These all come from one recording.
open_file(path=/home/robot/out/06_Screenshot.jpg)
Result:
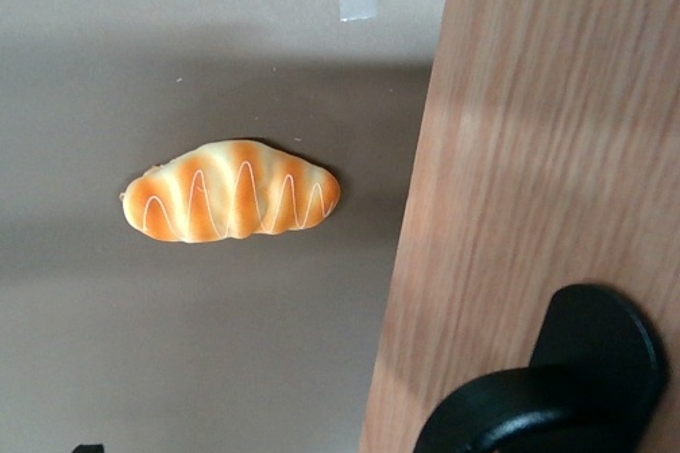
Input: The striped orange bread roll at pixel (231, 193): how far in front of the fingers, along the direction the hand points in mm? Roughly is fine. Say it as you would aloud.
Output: one hundred sixty-one millimetres
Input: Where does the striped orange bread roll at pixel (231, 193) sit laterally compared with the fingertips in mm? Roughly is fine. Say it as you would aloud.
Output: twenty-five millimetres to the left
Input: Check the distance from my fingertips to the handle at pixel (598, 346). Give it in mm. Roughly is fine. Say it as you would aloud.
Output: ninety-nine millimetres
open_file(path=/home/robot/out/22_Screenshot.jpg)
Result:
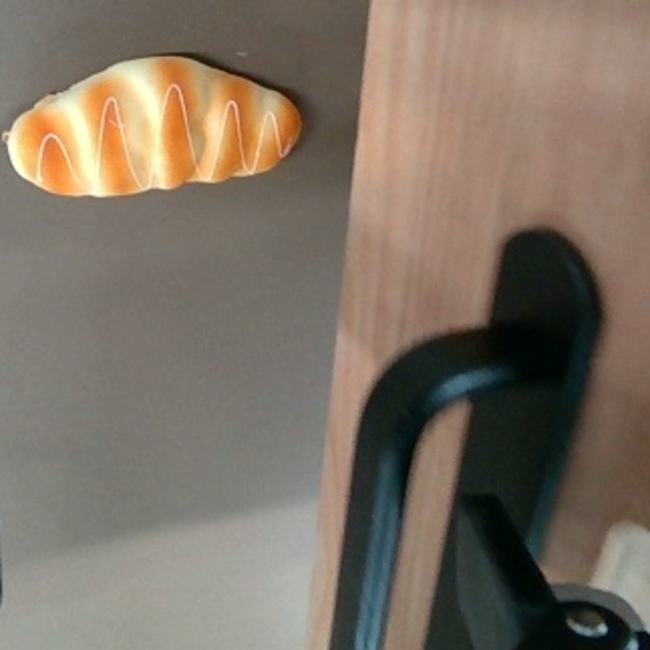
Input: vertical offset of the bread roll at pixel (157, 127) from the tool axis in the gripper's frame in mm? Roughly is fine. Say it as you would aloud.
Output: sixty-three millimetres up
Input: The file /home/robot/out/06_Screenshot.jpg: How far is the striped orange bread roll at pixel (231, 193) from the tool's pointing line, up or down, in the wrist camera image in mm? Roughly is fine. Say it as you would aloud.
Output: sixty-five millimetres up
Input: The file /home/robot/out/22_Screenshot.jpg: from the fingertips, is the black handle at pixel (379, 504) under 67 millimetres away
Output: yes
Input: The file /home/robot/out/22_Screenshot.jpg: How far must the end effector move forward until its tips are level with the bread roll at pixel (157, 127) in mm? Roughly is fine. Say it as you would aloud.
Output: one hundred ninety-six millimetres
